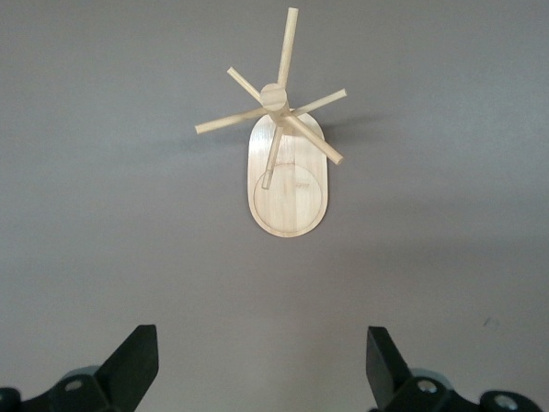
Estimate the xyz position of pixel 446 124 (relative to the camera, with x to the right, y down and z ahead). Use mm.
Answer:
(290, -137, 593)

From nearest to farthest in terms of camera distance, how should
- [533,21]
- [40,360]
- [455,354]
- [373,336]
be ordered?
1. [373,336]
2. [533,21]
3. [455,354]
4. [40,360]

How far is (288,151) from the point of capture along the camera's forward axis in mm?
606

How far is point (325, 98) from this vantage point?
442 millimetres

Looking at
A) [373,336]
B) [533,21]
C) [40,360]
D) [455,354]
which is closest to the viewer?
[373,336]

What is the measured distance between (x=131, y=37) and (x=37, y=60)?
0.569ft

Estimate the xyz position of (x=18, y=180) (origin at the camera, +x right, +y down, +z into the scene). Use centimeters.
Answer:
(-46.6, -4.6, 65.8)

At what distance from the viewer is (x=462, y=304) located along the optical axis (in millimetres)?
626

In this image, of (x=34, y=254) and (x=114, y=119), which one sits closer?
(x=114, y=119)

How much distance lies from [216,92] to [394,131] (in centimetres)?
30.9

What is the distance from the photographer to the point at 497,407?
91 millimetres

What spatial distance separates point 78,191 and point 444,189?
2.133 ft

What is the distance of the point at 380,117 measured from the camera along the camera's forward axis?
0.600 meters

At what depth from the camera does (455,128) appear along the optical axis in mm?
592

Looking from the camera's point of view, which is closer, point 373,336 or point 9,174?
point 373,336

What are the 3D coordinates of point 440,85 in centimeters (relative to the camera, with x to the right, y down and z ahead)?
(27.6, -20.0, 58.6)

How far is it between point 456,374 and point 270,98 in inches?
24.48

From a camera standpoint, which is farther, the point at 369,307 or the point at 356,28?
the point at 369,307

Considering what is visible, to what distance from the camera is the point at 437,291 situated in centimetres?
62.6

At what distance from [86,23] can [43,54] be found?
9.5cm

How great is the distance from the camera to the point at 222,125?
369mm

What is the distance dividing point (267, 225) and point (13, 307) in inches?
20.43

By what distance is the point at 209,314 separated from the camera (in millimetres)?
664
